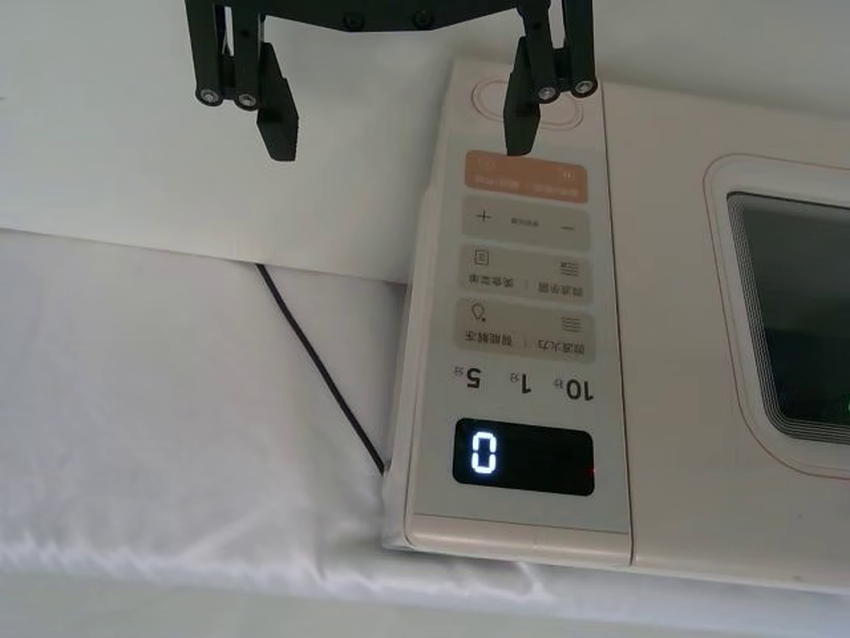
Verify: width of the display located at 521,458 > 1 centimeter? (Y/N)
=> Y
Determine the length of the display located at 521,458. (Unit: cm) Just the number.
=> 5.2
